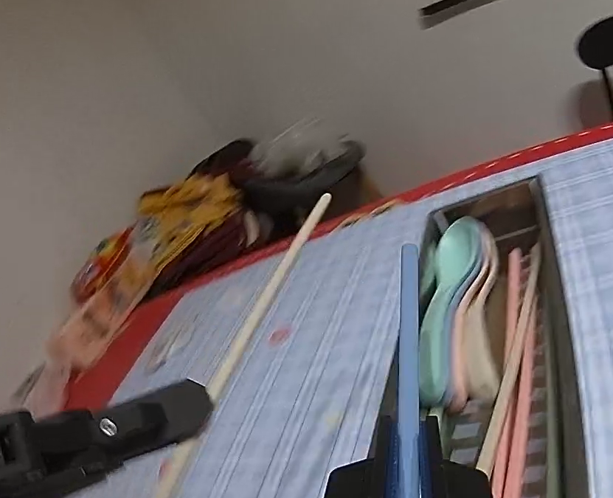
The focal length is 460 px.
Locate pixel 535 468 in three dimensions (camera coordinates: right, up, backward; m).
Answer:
(0.100, -0.098, -0.167)

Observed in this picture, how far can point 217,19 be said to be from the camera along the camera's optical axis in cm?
123.5

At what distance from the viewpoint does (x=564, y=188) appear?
1.153 feet

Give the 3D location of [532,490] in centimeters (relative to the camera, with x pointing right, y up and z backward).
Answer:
(9.5, -10.5, -15.9)

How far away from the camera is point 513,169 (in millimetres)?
439

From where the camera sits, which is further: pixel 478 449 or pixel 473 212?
pixel 473 212

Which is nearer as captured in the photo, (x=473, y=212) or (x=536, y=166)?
(x=473, y=212)

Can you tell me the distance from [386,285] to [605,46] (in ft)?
2.765

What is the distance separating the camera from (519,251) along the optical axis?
303 mm

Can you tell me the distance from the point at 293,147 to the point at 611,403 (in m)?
1.011

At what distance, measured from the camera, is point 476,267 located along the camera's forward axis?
28.4 cm

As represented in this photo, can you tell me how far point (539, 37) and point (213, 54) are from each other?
0.927 m

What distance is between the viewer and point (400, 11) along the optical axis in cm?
106.6

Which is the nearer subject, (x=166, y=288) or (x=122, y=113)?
(x=166, y=288)

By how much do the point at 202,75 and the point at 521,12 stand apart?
36.96 inches

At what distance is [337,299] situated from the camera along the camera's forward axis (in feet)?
1.366

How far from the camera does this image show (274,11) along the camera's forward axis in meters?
1.174
